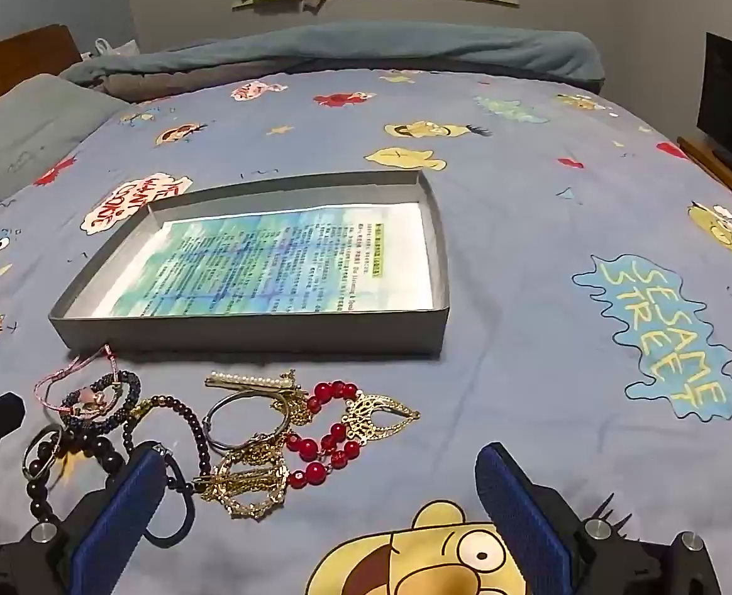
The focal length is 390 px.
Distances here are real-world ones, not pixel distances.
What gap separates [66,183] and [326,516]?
0.741 m

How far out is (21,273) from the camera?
1.142 ft

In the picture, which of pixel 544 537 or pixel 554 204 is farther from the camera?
pixel 554 204

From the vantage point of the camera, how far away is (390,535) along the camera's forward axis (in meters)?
0.148

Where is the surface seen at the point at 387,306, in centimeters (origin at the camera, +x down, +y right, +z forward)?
(0.6, 1.4, 25.7)

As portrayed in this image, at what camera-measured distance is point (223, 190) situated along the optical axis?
361 millimetres

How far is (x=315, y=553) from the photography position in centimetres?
14.3

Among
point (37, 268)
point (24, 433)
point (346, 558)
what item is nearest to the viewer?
point (346, 558)

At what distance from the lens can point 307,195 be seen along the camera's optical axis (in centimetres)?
36.2

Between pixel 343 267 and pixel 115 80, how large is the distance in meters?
1.315

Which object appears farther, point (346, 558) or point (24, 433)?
point (24, 433)

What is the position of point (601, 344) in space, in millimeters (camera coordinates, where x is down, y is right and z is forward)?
(26, 160, 225)

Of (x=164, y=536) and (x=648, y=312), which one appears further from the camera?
(x=648, y=312)

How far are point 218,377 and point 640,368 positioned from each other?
27.5cm

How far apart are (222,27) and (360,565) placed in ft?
8.304

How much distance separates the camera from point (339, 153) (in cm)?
48.2

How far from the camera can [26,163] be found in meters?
0.604

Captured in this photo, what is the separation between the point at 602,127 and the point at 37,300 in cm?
94.1

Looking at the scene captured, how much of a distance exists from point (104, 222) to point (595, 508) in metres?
0.561

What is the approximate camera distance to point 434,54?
96.8 cm

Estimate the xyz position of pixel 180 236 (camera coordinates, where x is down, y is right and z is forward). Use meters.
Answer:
(-0.067, -0.187, 0.362)

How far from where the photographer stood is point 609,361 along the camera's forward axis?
21.4 centimetres

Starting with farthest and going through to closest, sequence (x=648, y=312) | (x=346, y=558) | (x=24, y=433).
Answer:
(x=648, y=312) → (x=24, y=433) → (x=346, y=558)
